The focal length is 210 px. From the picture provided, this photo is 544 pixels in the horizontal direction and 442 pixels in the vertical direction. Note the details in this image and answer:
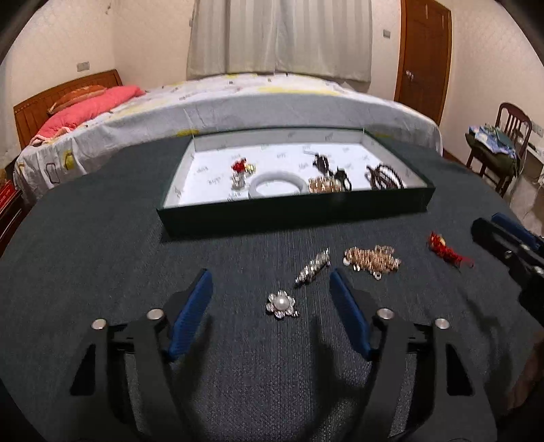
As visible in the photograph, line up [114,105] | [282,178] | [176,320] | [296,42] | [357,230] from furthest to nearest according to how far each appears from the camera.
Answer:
[296,42] > [114,105] > [282,178] > [357,230] > [176,320]

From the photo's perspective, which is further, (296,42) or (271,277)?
(296,42)

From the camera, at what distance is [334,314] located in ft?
0.450

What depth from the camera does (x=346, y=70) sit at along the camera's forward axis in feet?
4.810

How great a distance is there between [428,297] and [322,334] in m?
0.105

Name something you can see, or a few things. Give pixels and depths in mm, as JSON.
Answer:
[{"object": "red tassel charm", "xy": [447, 250], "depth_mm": 164}, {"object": "silver rhinestone clip", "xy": [313, 269], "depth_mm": 158}, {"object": "table", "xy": [102, 272], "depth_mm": 154}, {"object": "pearl flower brooch", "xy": [281, 304], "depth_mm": 139}]

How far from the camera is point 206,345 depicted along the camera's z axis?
11.9 centimetres

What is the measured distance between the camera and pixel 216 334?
0.413 ft

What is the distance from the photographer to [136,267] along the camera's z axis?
0.538ft

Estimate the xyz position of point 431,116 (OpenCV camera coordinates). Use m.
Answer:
(1.939, -1.253, 1.742)

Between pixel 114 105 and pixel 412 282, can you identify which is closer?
pixel 412 282

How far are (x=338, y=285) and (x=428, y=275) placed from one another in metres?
0.132

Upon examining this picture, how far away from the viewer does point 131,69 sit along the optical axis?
1318mm

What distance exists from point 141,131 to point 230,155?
1.308 feet

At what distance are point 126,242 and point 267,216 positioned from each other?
155 mm

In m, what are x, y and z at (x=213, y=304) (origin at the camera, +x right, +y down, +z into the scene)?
(-0.043, 0.063, 0.144)

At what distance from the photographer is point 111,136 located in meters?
0.492

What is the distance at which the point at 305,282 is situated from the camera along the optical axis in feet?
0.522
